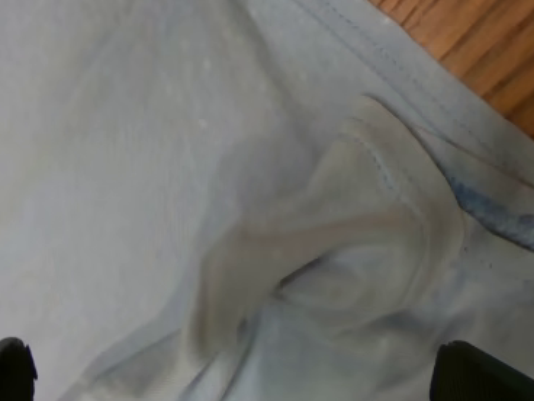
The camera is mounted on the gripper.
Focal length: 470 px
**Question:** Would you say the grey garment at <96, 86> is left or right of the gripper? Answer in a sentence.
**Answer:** Compared with the jaws, the grey garment at <96, 86> is off to the left.

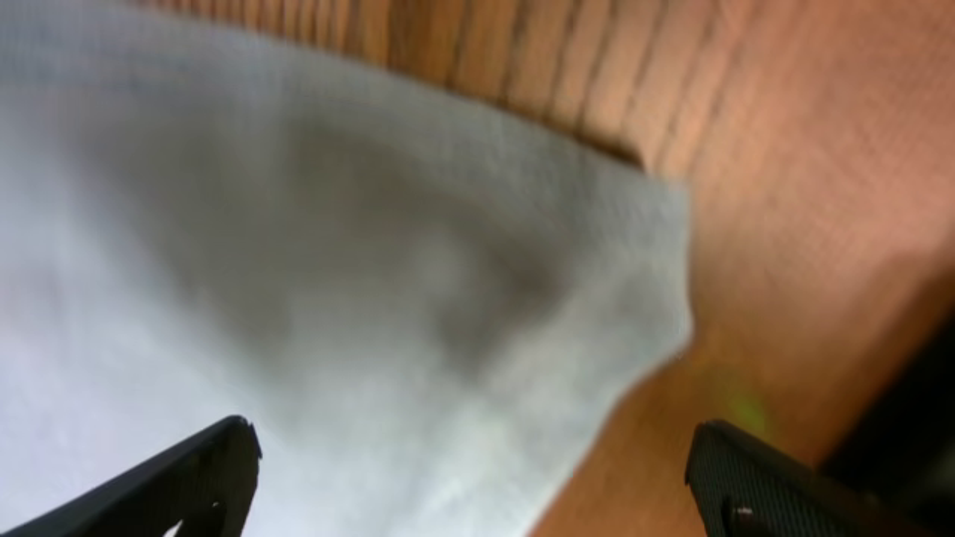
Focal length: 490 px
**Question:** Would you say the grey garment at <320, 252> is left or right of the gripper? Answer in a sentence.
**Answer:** Compared with the jaws, the grey garment at <320, 252> is off to the left.

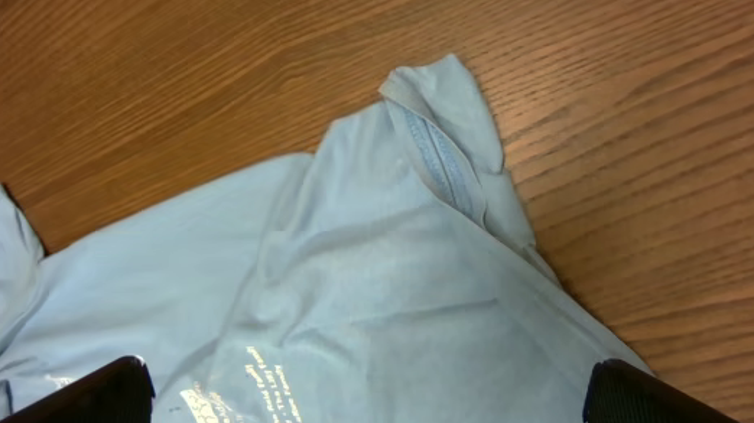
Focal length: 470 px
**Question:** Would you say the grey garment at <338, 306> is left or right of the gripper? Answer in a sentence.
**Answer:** Compared with the jaws, the grey garment at <338, 306> is off to the left.

